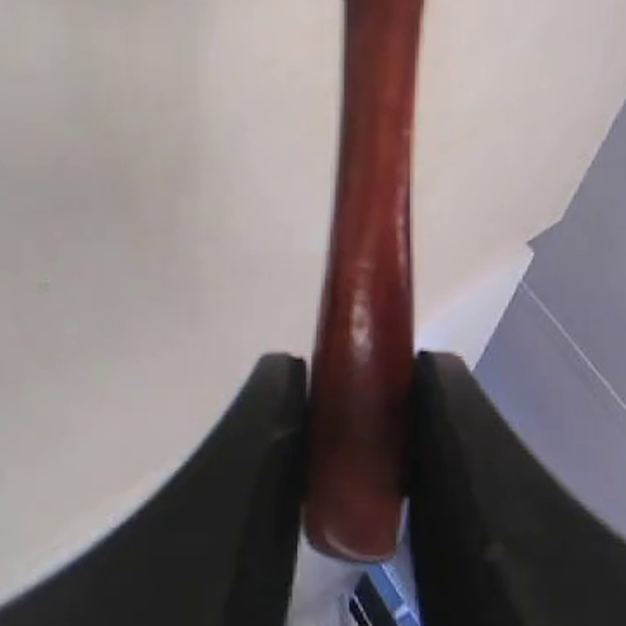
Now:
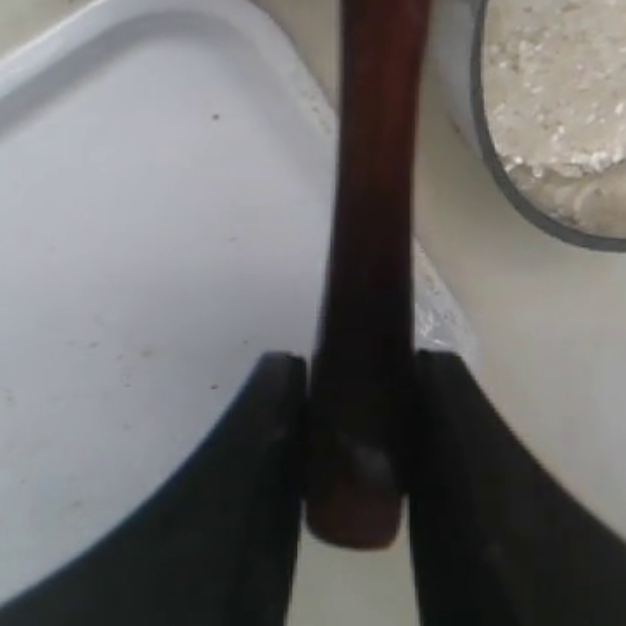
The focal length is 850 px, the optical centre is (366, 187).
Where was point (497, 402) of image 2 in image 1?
[3, 185]
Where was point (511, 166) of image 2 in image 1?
out of view
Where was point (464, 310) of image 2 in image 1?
out of view
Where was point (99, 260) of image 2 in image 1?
out of view
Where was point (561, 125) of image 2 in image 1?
out of view
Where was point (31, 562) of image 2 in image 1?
out of view
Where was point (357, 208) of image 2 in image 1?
moved
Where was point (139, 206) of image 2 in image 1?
out of view
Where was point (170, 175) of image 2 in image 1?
out of view
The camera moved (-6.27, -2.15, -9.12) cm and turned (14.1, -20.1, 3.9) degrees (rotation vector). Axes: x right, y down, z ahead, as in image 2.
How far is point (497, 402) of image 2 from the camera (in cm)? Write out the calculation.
Match in image 1: (3, 185)
Lens distortion: small
With the camera's turn undone = (3, 185) rotated by (-14.1, 20.1, -3.9) degrees = (324, 406)
Parallax in x = 324 − 497 = -173 px
Pixels from centre = 324 − 366 = -42 px
Depth = (focal length × move right − pixels from centre × move ahead) ÷ parallax = (850 × (-6.27) − (-42) × (-9.12)) ÷ (-173) = (-5329.5 − 383.04) ÷ (-173) = -5712.54 ÷ (-173) = 33.0 cm
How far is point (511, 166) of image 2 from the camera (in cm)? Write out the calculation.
Match in image 1: out of view, so can't triangulate
Depth by eye ≈ 19.0 cm
